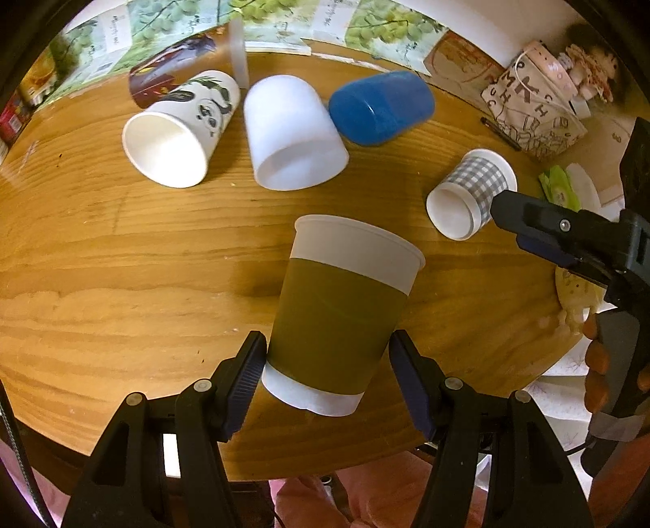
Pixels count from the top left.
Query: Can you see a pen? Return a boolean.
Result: true
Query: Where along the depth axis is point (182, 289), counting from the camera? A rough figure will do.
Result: Roughly 15 centimeters.
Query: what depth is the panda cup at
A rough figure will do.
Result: 11 centimeters from the camera.
